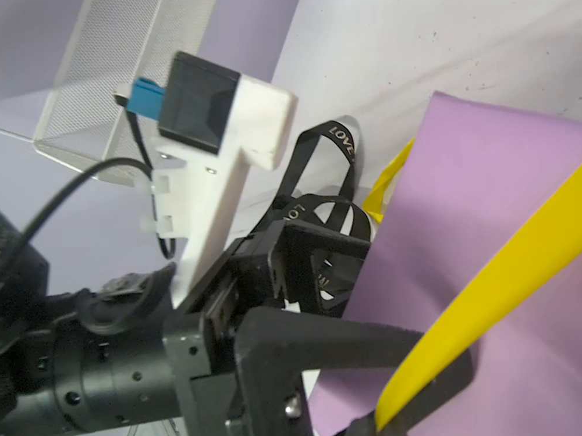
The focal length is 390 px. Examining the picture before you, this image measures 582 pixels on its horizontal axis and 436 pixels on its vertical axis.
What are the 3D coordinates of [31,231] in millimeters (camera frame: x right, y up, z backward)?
(-89, -4, -162)

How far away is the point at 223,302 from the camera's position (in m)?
0.159

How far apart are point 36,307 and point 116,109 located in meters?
0.416

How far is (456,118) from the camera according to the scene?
0.158 metres

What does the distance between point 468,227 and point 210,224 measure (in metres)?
0.099

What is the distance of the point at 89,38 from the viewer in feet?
1.687

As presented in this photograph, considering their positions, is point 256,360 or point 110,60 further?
point 110,60

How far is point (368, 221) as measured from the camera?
0.368 m

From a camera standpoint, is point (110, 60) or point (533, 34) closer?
point (533, 34)

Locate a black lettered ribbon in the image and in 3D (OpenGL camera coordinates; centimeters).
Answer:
(339, 146), at (5.3, 6.9, -40.1)

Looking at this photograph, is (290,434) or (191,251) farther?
(191,251)

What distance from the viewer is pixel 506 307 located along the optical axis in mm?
102

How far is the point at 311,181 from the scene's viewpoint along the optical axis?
0.467m

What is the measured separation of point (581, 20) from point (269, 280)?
0.278 m

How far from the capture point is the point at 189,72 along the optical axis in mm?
154

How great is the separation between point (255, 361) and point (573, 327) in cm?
9.5

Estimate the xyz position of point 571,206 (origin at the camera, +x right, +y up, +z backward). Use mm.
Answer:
(87, 3, -106)

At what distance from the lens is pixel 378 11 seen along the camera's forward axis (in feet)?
1.443
